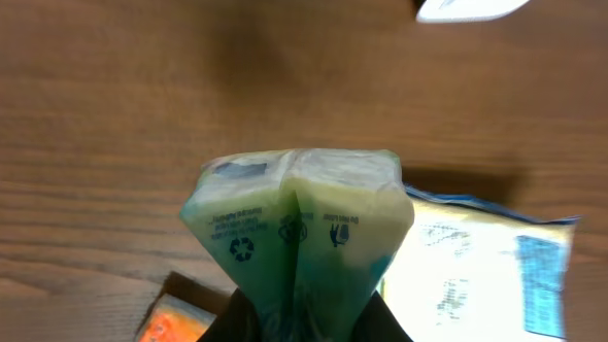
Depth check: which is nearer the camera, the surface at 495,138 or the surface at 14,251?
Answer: The surface at 14,251
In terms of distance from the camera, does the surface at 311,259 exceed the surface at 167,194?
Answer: Nope
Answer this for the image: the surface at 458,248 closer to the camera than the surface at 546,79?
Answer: Yep
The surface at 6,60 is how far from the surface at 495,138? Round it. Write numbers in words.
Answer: Thirty-six centimetres
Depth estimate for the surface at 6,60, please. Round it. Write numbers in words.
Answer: Twenty centimetres
